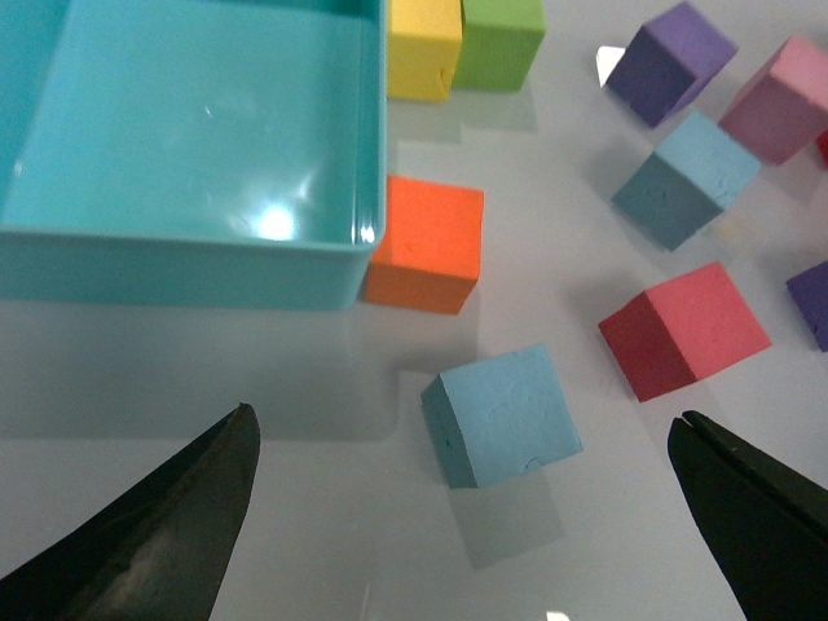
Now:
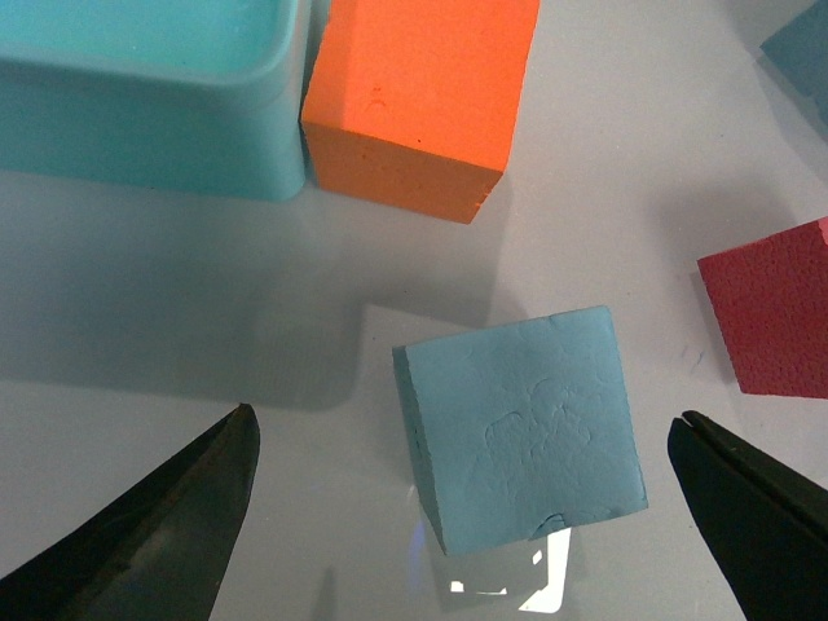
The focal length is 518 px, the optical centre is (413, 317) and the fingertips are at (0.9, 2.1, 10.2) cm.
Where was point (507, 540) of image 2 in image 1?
[509, 475]
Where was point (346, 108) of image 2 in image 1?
[393, 254]
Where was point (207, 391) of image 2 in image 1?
[301, 435]
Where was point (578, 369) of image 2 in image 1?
[533, 378]
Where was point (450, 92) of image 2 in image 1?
[445, 242]
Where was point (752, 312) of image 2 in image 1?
[630, 348]
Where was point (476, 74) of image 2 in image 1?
[457, 232]
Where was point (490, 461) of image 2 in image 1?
[494, 431]
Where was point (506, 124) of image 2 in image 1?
[475, 256]
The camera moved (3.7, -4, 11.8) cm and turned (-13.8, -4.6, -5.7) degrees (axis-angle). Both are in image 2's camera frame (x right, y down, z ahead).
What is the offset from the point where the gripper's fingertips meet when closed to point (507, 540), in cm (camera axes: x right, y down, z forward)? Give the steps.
Match in image 1: (509, 475)
Lens distortion: small
With the camera's turn undone = (509, 475) rotated by (13.8, 4.6, 5.7) degrees = (538, 358)
Shift in y = 358 − 540 = -182 px
Pixels from centre = 358 − 317 = 41 px
Depth = (focal length × move down − pixels from centre × move ahead) / shift = (518 × (-4) − 41 × 11.8) / (-182) = (-2072 − 483.8) / (-182) = -2555.8 / (-182) = 14.0 cm
Right of the camera = (x − centre x) × depth / focal length = (507 − 413) × 14.0 / 518 = 2.5 cm
Down from the camera = (y − centre y) × depth / focal length = (540 − 317) × 14.0 / 518 = 6.0 cm
Offset = (right, down, depth) − fingertips = (2.5, 6.0, 14.0) − (0.9, 2.1, 10.2) = (1.6, 3.9, 3.8) cm
Between the fingers? no
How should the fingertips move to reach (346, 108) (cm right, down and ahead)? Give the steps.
Match in image 1: (393, 254)
Lens distortion: small
With the camera's turn undone = (393, 254) rotated by (13.8, 4.6, 5.7) degrees = (448, 121)
Shift in x = 448 − 346 = 102 px
Pixels from centre = 448 − 413 = 35 px
Depth = (focal length × move right − pixels from centre × move ahead) / shift = (518 × 3.7 − 35 × 11.8) / 102 = (1916.6 − 413) / 102 = 1503.6 / 102 = 14.7 cm
Right of the camera = (x − centre x) × depth / focal length = (346 − 413) × 14.7 / 518 = -1.9 cm
Down from the camera = (y − centre y) × depth / focal length = (108 − 317) × 14.7 / 518 = -5.9 cm
Offset = (right, down, depth) − fingertips = (-1.9, -5.9, 14.7) − (0.9, 2.1, 10.2) = (-2.8, -8.0, 4.5) cm
Between the fingers? no
